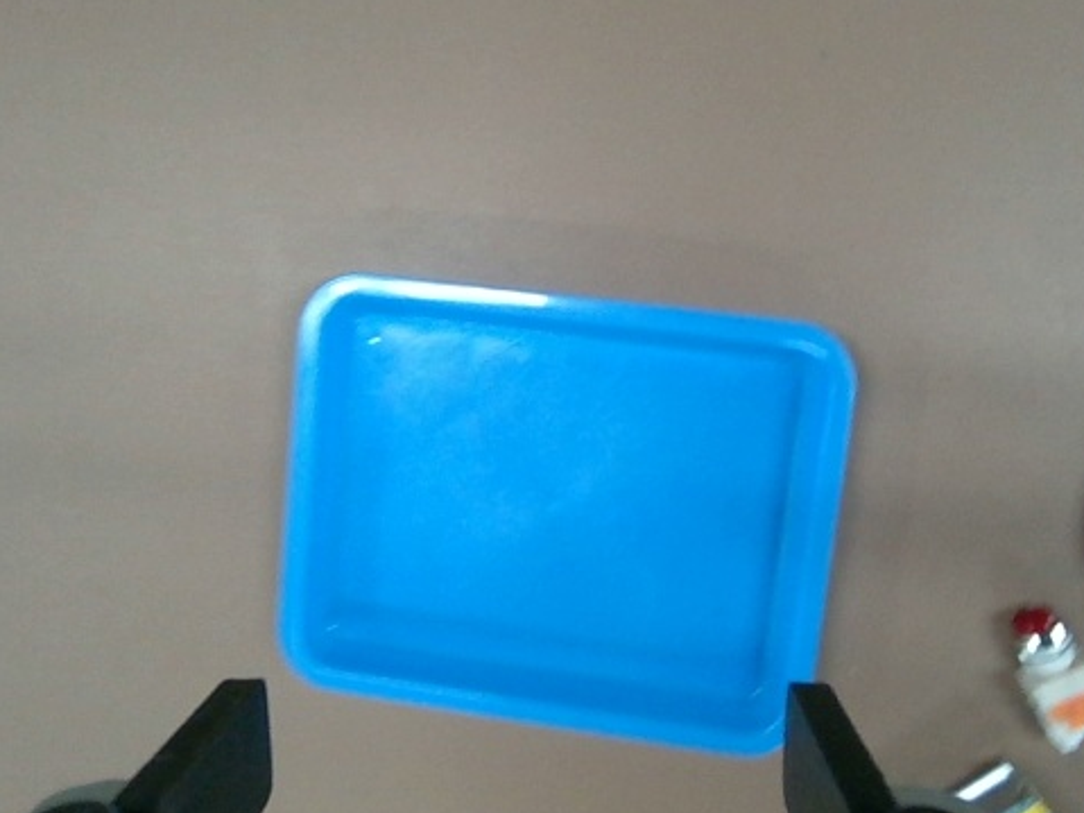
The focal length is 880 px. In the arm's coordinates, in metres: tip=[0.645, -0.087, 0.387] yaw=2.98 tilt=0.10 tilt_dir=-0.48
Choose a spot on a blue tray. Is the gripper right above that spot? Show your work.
Blue tray: pixel (562, 503)
Going straight down, the gripper lands at: (625, 461)
Offset right in the picture ~ -0.040 m
Offset up in the picture ~ -0.026 m
Picture right, in the arm's axes = (cos(yaw), sin(yaw)) = (cos(2.98), sin(2.98)) = (-0.987, 0.161)
Picture up, in the arm's axes = (-sin(yaw), cos(yaw)) = (-0.161, -0.987)
Move = offset right * picture right + offset up * picture up = -0.040 * (-0.987, 0.161) + (-0.026) * (-0.161, -0.987) = (0.044, 0.019) m
New position = tip + move = (0.645, -0.087) + (0.044, 0.019) = (0.689, -0.068) m
Distance to move = sqrt(0.044**2 + 0.019**2) = 0.048 m
Lined up (within 0.02 m)? 0.048 >= 0.02, so no
